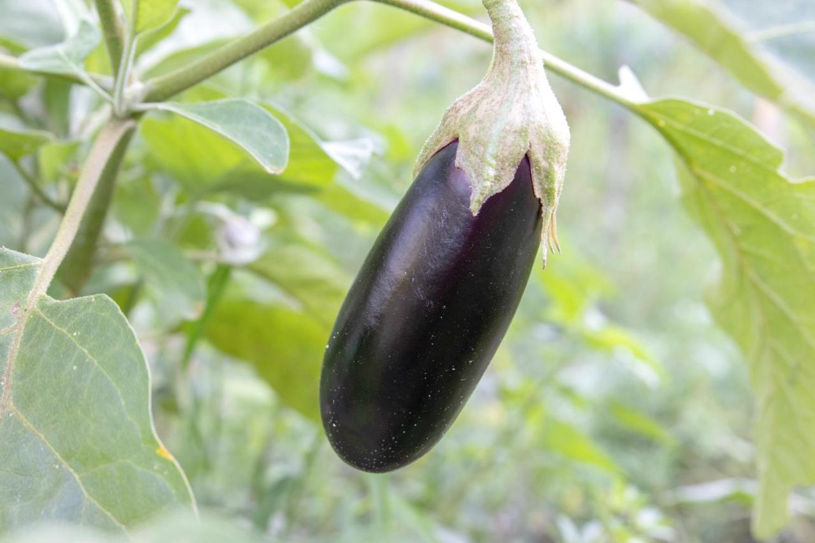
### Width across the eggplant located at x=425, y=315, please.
Approximately 2.4 inches

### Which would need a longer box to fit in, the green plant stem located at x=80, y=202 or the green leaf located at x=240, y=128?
The green plant stem

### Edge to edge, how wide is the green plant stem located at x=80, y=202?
Approximately 0.3 inches

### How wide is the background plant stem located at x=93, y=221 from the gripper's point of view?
Approximately 0.4 inches

